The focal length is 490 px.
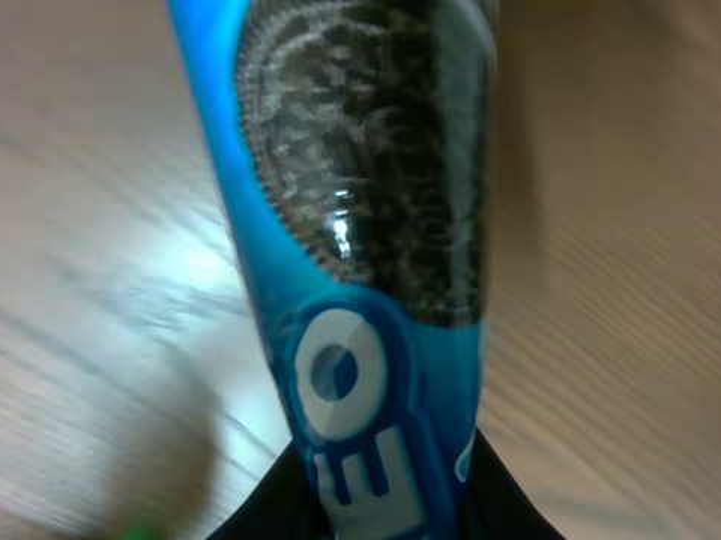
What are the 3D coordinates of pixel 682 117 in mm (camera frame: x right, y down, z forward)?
(137, -65, 199)

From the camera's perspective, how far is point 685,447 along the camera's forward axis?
249 millimetres

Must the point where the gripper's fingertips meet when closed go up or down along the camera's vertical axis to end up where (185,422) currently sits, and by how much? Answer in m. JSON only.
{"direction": "down", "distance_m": 0.037}

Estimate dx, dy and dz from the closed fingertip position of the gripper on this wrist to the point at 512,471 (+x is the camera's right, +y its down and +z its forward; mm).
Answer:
(75, 71, 153)

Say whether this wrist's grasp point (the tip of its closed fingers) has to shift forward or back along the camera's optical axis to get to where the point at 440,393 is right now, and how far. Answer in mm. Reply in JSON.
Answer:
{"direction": "back", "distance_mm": 29}

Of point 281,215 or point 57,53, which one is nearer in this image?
point 281,215

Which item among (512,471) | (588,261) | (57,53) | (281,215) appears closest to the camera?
(281,215)

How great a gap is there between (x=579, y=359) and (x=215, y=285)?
17.3cm

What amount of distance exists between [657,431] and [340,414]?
0.813 feet

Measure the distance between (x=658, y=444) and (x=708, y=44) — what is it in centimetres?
19.4

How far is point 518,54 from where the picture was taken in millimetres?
189

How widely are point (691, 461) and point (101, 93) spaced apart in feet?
1.086

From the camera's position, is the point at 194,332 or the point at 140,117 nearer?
the point at 140,117

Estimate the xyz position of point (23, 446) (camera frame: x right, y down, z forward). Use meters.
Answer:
(-0.156, 0.082, 0.231)

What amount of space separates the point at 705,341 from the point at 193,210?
24.8 centimetres

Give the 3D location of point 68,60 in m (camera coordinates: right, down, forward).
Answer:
(-0.108, -0.077, 0.184)

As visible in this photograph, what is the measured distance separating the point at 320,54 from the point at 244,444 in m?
0.207

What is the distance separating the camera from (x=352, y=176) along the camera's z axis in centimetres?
6.9

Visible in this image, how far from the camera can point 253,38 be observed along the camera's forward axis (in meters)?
0.075

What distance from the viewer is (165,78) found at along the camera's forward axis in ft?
0.614

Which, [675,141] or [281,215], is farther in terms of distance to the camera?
[675,141]

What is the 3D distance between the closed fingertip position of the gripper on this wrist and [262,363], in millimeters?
138

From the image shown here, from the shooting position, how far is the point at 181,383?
225 mm

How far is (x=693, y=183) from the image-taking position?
0.207m

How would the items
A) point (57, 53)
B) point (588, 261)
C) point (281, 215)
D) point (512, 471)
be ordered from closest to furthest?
1. point (281, 215)
2. point (57, 53)
3. point (588, 261)
4. point (512, 471)

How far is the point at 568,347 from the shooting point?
228 mm

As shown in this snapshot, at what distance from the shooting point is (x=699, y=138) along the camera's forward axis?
0.661ft
